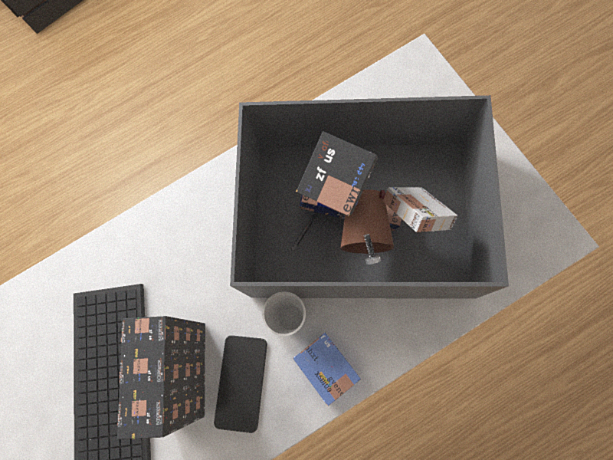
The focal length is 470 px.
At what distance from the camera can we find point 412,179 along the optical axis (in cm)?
88.4

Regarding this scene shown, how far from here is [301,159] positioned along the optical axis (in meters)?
0.91

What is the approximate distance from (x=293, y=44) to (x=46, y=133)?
1078 millimetres

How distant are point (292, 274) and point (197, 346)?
208 mm

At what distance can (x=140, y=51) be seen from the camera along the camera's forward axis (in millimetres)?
1977

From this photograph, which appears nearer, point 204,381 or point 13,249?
point 204,381

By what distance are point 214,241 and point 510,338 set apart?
116.5 centimetres

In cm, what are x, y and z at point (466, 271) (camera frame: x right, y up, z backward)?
(28.5, -7.5, -83.5)

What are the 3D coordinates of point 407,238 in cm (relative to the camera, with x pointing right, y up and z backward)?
(18.5, -1.6, -85.7)

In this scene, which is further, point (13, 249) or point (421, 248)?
point (13, 249)

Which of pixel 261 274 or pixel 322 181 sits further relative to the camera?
pixel 261 274

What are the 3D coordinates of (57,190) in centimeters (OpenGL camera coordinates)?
(-98.5, 15.6, -184.7)

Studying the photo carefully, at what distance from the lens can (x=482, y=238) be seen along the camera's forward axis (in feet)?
2.51

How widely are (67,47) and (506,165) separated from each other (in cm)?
192.0

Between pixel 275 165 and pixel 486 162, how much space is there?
38.7 cm

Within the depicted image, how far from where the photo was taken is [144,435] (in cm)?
62.2

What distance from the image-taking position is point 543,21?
1871mm

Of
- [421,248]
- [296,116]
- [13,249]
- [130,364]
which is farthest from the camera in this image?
[13,249]

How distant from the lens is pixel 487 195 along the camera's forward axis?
2.410 ft

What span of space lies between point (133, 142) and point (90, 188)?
0.800 ft

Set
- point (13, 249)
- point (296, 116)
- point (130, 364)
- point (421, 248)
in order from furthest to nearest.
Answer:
point (13, 249)
point (421, 248)
point (296, 116)
point (130, 364)

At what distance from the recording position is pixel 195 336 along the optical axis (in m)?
0.79

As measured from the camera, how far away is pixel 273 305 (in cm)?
77.8
